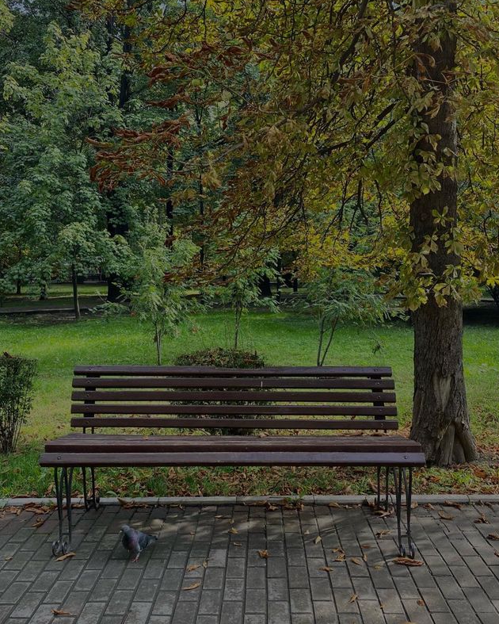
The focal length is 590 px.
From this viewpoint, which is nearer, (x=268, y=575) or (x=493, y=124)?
(x=268, y=575)

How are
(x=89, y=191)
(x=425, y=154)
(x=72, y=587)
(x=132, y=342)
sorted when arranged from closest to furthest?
(x=72, y=587) → (x=425, y=154) → (x=132, y=342) → (x=89, y=191)

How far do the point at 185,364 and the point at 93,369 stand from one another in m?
2.07

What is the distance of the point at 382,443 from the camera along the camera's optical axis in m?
3.85

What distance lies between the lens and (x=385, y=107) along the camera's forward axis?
214 inches

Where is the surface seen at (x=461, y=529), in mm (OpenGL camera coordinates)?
(1457, -1492, -3982)

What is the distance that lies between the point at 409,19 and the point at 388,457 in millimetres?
2624

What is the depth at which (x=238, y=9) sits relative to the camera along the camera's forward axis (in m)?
5.45

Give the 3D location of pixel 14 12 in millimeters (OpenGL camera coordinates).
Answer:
(-8309, 10587, -21156)

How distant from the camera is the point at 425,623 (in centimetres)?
291

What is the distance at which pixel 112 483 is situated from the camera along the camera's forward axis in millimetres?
4873

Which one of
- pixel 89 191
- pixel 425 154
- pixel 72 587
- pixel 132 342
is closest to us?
pixel 72 587

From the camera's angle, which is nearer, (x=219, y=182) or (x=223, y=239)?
(x=219, y=182)

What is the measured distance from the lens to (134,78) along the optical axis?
66.4 feet

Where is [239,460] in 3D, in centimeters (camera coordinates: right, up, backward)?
(-6, -92, -360)

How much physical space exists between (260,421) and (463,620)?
2.02 metres

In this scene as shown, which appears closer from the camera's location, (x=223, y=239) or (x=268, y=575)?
(x=268, y=575)

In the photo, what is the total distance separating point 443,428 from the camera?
5073mm

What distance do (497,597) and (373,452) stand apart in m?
1.05

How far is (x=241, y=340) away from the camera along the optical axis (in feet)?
42.1

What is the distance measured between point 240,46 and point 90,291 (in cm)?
2979

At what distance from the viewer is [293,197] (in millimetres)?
4975

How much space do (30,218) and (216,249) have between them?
11.8m
